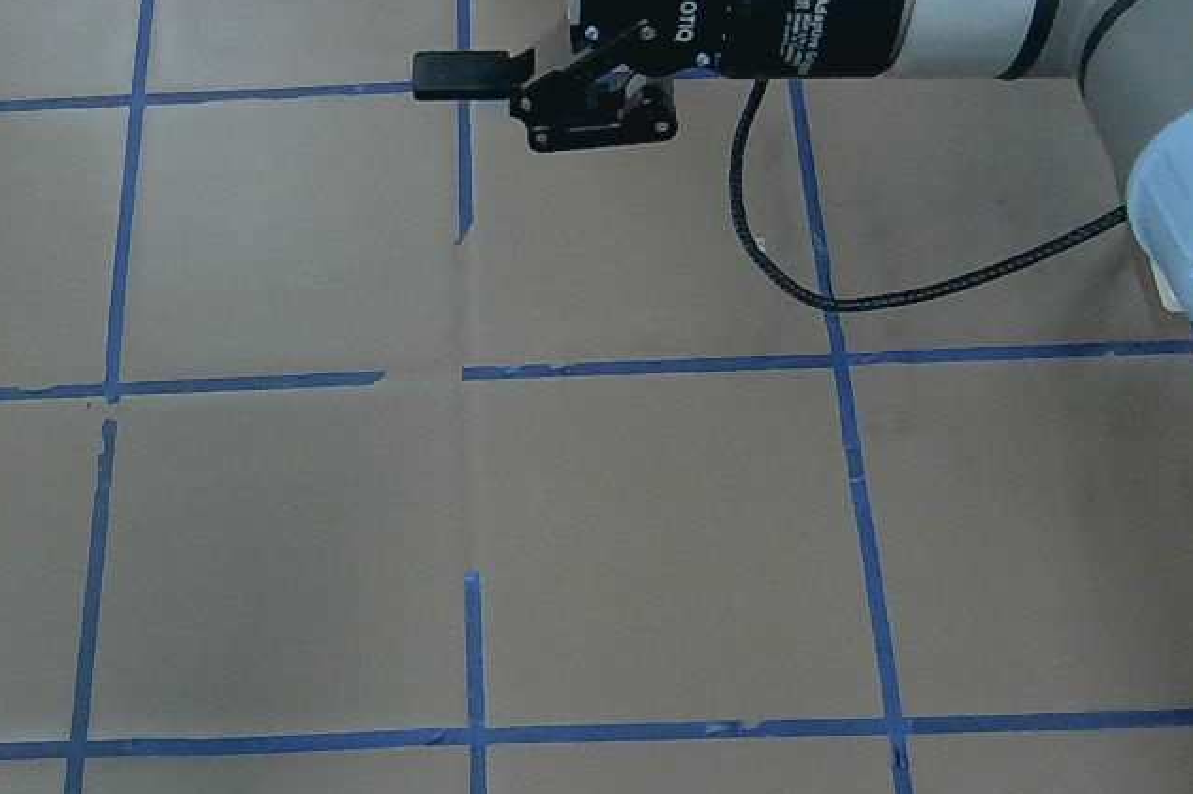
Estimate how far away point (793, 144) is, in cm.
94.5
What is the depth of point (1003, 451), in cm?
83.9
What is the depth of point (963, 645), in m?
0.795
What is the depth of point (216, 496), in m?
0.859
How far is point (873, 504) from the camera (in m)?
0.831
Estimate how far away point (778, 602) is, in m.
0.808
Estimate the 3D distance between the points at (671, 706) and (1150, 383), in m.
0.385
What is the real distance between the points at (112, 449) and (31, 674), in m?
0.152
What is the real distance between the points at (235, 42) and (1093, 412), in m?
0.660
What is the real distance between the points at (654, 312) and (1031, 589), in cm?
29.2
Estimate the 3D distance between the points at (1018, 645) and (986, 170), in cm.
33.7
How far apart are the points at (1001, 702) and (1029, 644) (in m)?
0.044
